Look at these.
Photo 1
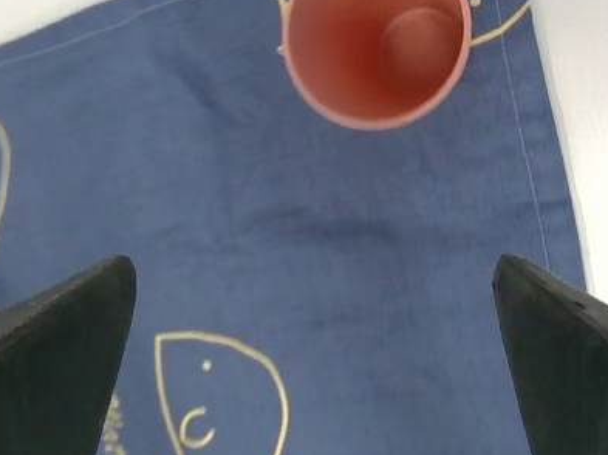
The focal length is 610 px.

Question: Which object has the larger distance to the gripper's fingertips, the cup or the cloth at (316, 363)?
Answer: cloth

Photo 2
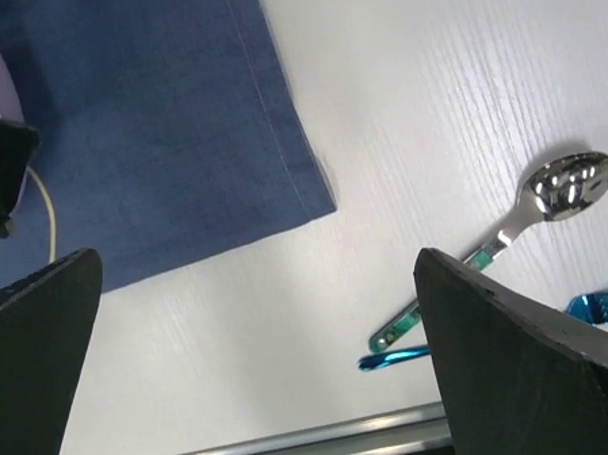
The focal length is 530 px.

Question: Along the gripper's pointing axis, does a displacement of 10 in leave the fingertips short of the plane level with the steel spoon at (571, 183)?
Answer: no

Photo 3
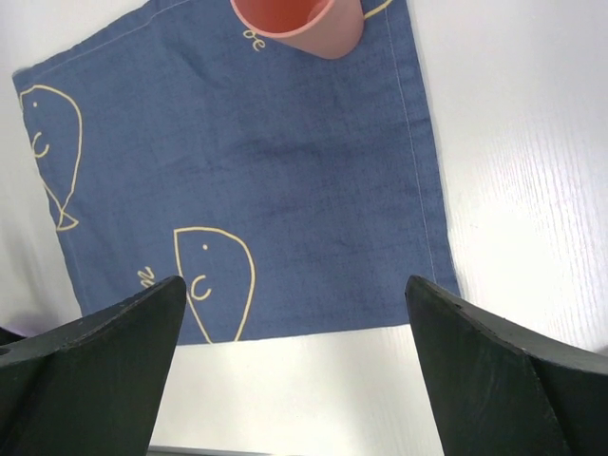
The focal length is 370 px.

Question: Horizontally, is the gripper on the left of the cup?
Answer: yes

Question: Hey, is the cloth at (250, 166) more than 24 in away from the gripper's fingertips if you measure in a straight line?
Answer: no

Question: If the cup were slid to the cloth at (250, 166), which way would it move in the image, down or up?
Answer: down

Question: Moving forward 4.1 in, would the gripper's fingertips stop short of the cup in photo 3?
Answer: yes

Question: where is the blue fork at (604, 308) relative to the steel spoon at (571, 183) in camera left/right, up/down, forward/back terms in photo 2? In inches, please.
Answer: right by 1.5, down by 3.5, forward by 1.0

